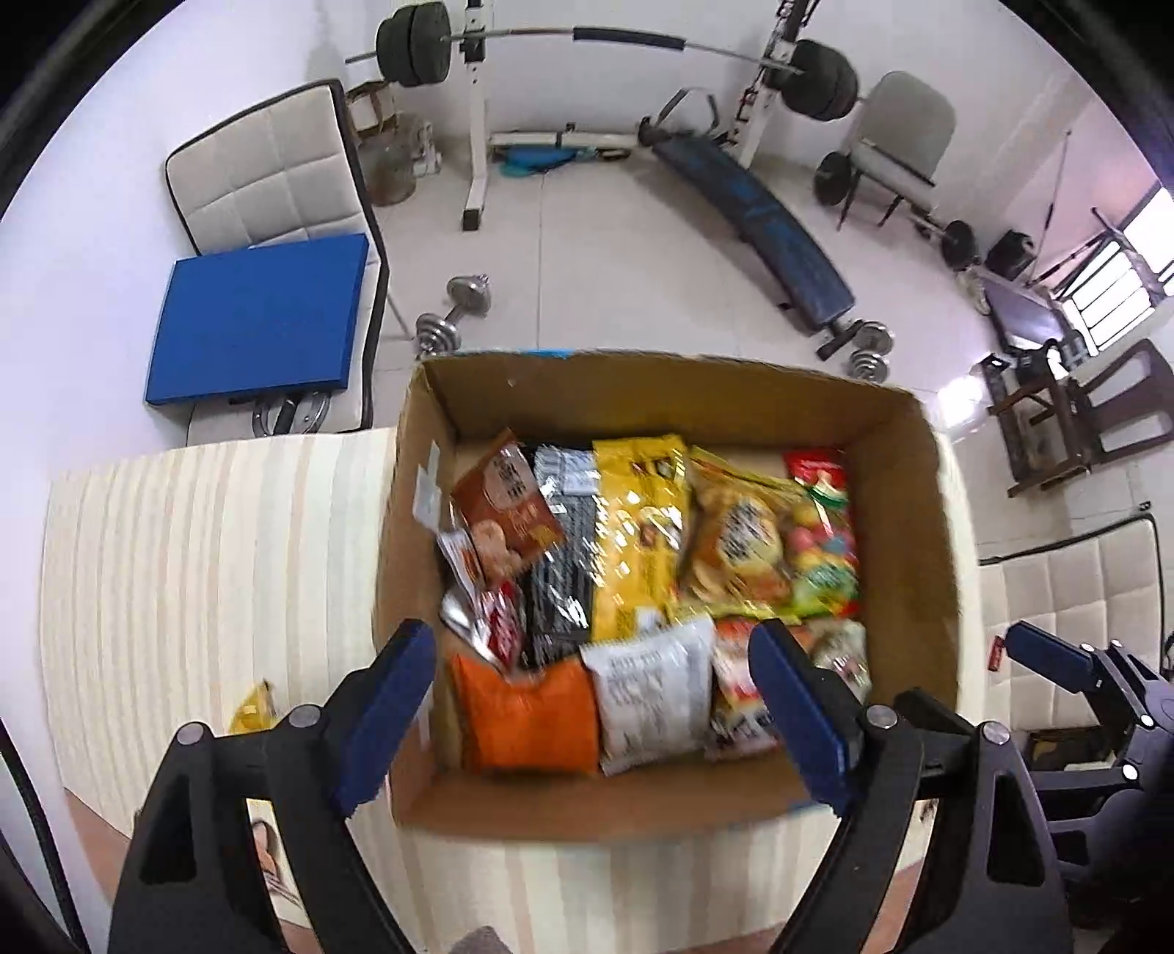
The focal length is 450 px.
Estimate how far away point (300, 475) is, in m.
0.318
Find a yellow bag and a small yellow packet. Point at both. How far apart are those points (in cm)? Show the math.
Yellow bag: pixel (638, 543), depth ≈ 27.8 cm
Small yellow packet: pixel (253, 708), depth ≈ 23.7 cm
Gap in the image plane ≈ 30.6 cm
Depth gap = 27.8 − 23.7 = 4.1 cm
Distance = √(gap in the image plane² + depth gap²) = √(30.6² + 4.1²) = 30.9 cm
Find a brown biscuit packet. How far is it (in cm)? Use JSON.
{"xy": [509, 509], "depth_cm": 27.2}
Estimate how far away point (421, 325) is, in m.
1.066
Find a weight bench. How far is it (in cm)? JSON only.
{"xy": [756, 227], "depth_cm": 118.3}
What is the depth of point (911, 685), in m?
0.239
